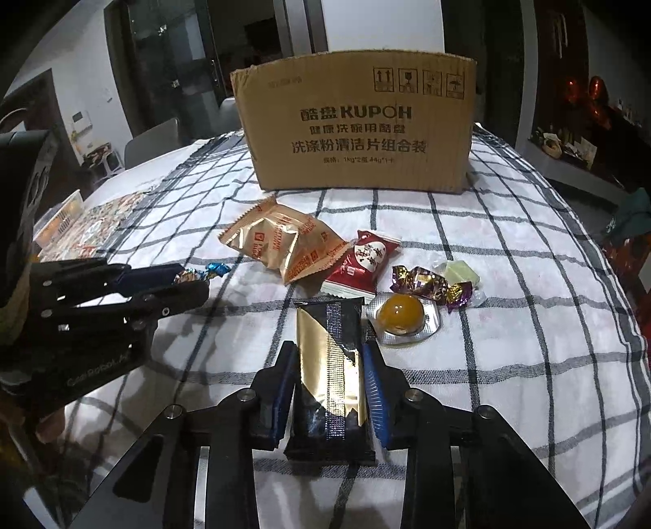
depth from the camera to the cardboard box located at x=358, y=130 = 20.7 cm
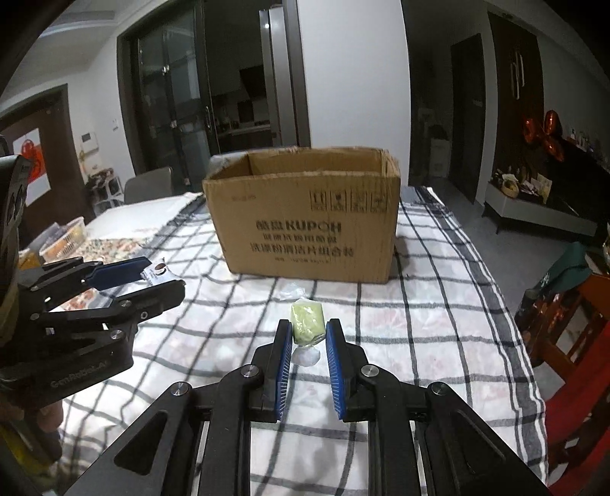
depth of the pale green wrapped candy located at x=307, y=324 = 11.7 cm
